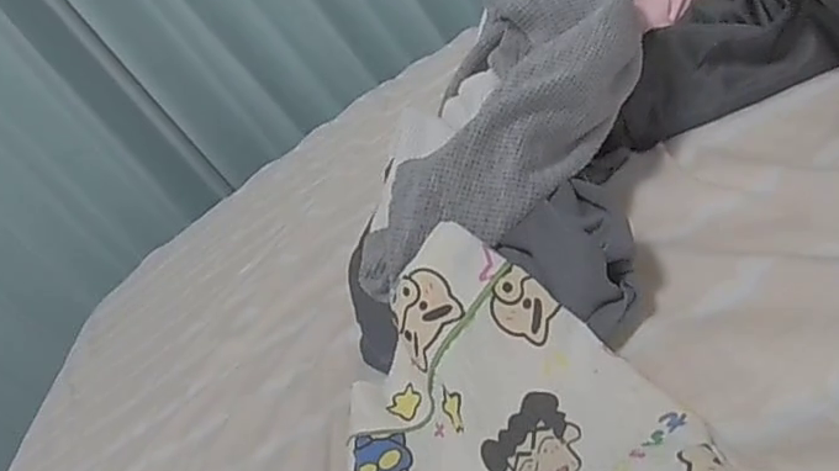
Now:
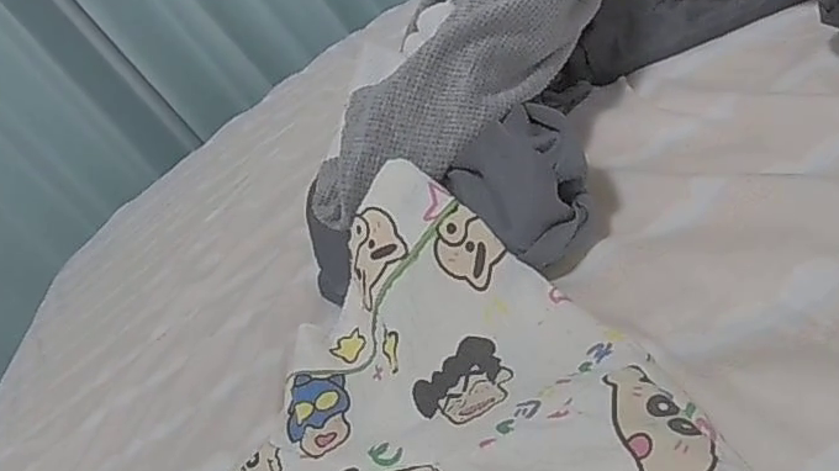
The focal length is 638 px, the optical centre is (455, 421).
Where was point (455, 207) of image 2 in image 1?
[510, 268]
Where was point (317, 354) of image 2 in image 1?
[374, 413]
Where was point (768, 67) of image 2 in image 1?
[807, 138]
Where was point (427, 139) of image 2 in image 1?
[476, 217]
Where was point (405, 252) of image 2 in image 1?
[461, 312]
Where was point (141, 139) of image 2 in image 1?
[171, 184]
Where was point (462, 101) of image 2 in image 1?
[509, 179]
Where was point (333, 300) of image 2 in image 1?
[377, 366]
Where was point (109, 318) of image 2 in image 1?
[144, 368]
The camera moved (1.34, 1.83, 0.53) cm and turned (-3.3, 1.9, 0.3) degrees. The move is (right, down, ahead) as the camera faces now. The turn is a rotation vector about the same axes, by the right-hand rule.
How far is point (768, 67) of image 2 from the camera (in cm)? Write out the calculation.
Match in image 1: (807, 138)
Lens distortion: too large to triangulate
Depth by eye ≈ 29.7 cm
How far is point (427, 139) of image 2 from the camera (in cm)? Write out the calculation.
Match in image 1: (476, 217)
Lens distortion: too large to triangulate
Depth by eye ≈ 32.6 cm
